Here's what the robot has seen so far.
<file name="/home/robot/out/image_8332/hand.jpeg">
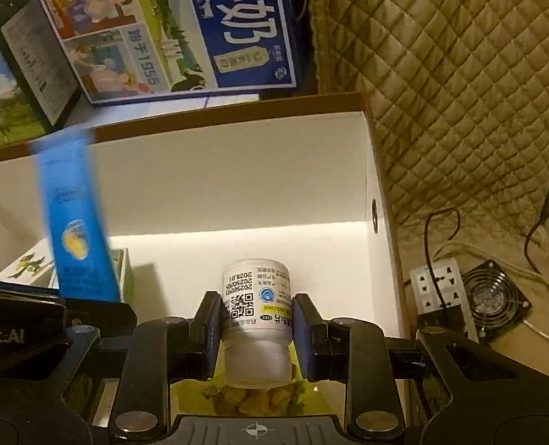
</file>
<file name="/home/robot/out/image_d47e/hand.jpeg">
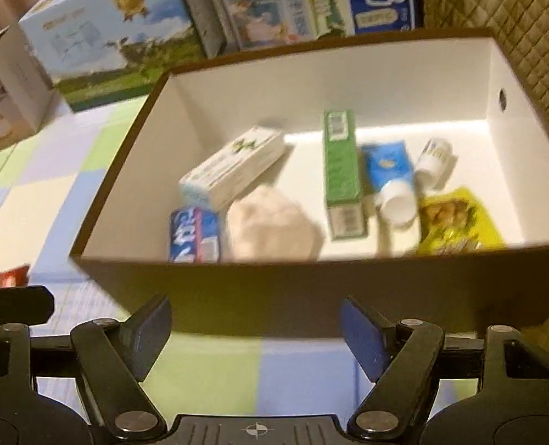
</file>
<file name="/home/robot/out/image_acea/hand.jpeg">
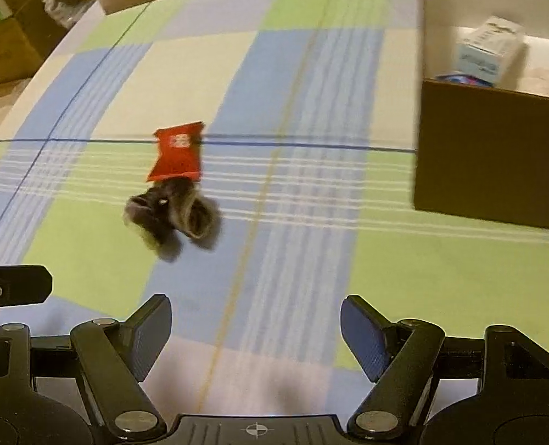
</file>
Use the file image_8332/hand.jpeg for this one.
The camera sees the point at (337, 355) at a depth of 98 millimeters.
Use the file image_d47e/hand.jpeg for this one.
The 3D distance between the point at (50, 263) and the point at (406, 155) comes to 414 millimeters.
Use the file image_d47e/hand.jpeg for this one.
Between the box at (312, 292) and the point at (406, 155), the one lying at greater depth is the point at (406, 155).
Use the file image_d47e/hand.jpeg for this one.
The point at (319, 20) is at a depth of 538 millimeters.
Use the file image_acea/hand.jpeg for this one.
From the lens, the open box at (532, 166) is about 206 millimeters away.
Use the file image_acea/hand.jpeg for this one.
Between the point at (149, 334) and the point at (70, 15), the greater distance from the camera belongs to the point at (70, 15).
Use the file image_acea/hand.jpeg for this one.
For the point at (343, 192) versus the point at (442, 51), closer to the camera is the point at (343, 192).
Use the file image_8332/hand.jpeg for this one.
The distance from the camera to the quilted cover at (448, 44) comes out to 432 millimeters.
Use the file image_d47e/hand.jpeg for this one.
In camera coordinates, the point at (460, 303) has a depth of 241 millimeters.
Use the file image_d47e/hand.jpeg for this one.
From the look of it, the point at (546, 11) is 496 millimeters from the camera.
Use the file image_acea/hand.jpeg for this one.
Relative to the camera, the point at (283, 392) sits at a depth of 237 millimeters.
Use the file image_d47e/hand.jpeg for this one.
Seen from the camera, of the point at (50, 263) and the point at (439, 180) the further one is the point at (50, 263).
